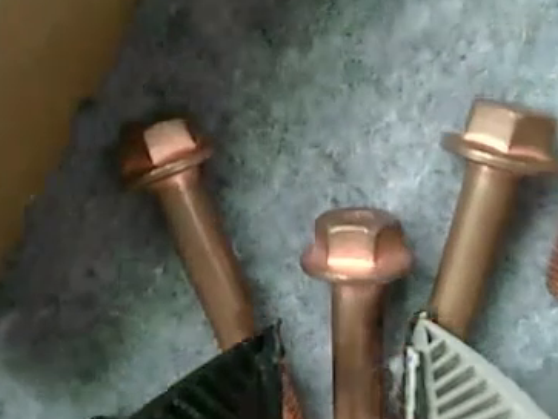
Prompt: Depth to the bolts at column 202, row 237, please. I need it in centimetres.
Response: 12.7cm

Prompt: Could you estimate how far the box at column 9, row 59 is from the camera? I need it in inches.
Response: 3.9in

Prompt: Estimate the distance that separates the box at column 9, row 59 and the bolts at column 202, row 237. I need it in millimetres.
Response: 44mm

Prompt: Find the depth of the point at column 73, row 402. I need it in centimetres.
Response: 14.8cm

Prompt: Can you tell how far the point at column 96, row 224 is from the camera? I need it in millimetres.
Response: 141mm

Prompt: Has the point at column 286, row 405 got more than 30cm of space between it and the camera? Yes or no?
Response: no

